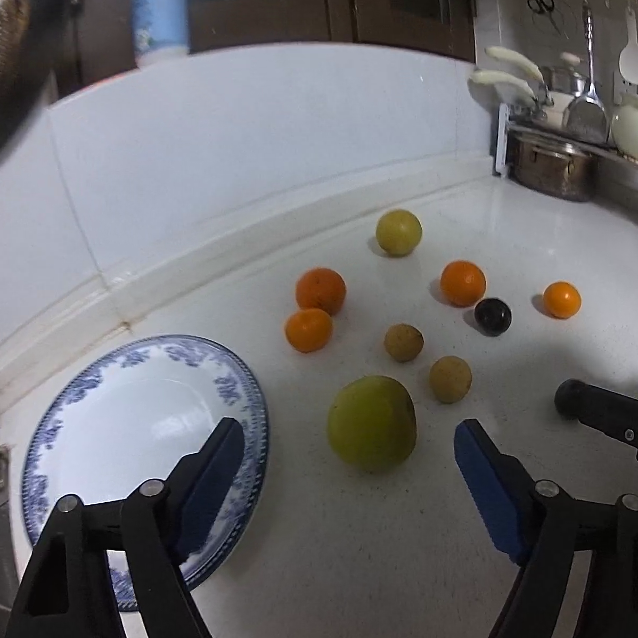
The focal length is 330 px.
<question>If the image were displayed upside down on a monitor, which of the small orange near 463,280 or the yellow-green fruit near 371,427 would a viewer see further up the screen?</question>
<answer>the yellow-green fruit</answer>
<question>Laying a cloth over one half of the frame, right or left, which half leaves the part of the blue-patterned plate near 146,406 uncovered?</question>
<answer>right</answer>
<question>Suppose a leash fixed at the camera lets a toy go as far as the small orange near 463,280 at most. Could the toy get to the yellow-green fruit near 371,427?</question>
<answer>yes</answer>
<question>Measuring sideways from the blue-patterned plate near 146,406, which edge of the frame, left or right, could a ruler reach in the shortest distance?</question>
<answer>left</answer>
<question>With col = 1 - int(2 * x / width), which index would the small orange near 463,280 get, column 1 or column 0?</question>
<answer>column 0</answer>
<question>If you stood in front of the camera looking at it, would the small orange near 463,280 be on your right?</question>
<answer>no</answer>
